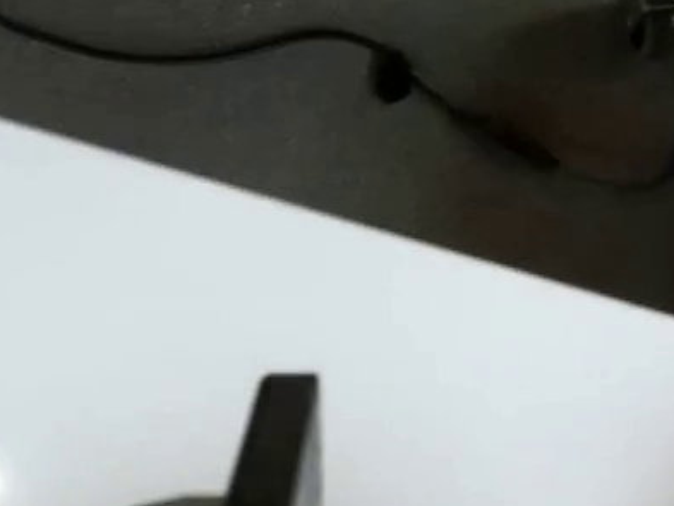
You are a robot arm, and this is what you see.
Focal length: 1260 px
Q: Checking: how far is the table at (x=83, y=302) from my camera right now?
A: 41.2 cm
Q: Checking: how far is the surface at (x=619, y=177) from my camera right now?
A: 116.8 cm
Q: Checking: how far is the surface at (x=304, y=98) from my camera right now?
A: 114.6 cm
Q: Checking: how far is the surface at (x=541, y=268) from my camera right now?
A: 116.7 cm
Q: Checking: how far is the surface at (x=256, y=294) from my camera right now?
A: 41.6 cm
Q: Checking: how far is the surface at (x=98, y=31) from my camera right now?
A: 113.6 cm
